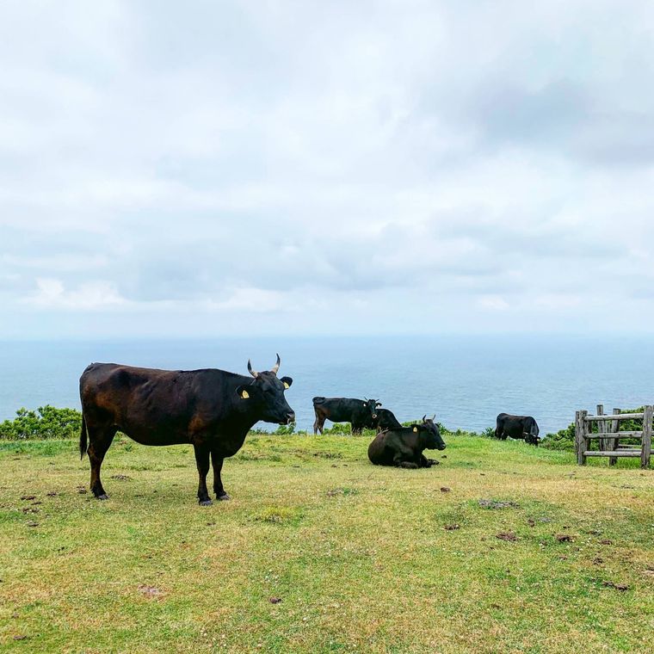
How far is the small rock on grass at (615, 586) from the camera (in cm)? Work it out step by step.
Opposite edges: (602, 583), (628, 589)
Real span ≈ 30.1 cm
Span in pixels = √((628 − 602)² + (589 − 583)²) = 27 px
Focal length ≈ 550 px
Depth = focal length × real span ÷ span in pixels = 550 × 30.1 ÷ 27 = 613.1 cm
